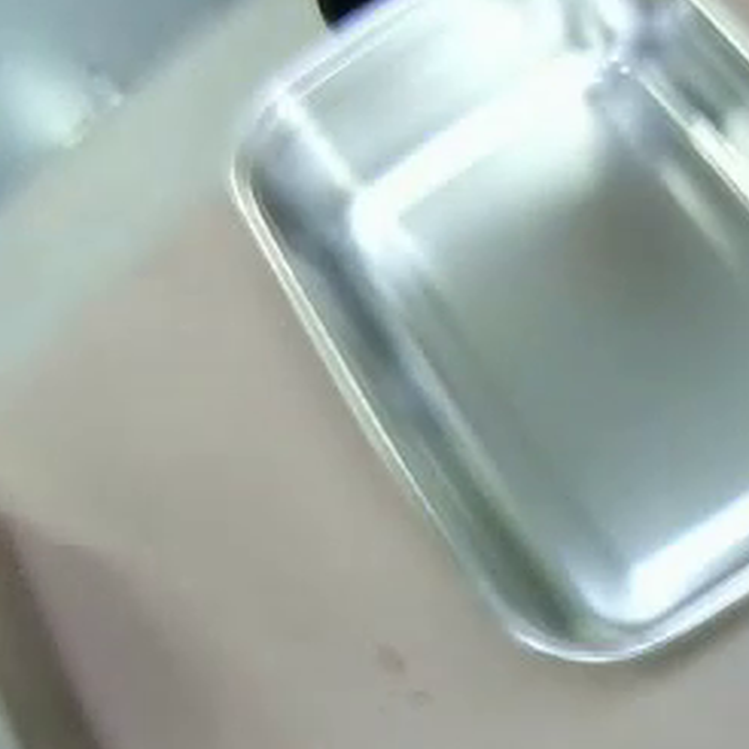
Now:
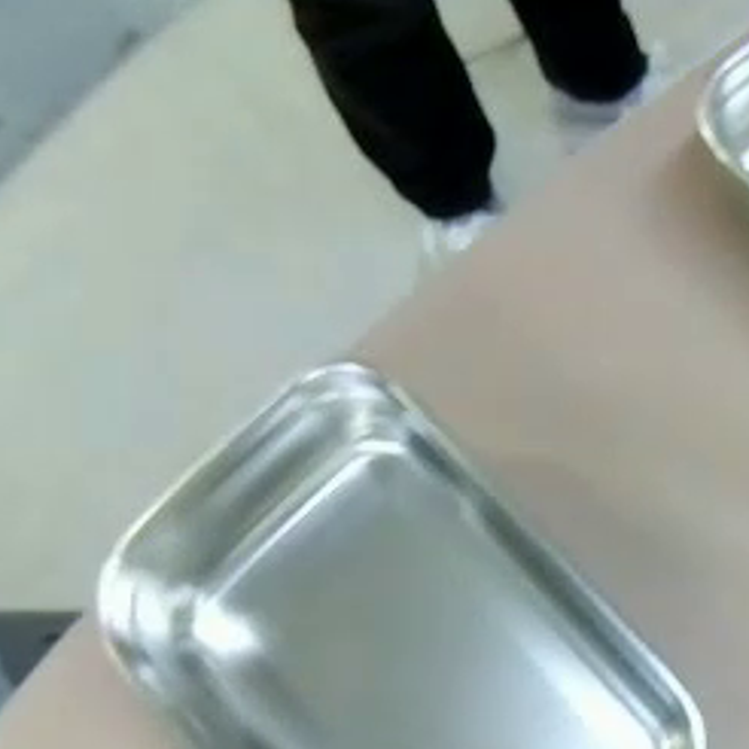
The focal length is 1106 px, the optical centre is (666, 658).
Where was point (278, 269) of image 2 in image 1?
hidden
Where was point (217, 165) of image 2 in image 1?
hidden
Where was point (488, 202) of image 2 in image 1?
hidden
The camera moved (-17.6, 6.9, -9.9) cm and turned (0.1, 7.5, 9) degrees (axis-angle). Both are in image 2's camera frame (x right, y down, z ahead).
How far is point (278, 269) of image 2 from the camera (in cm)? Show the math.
Same point in image 1: hidden, so can't triangulate
Depth by eye ≈ 131.6 cm
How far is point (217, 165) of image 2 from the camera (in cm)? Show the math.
Same point in image 1: hidden, so can't triangulate
Depth by eye ≈ 133.6 cm
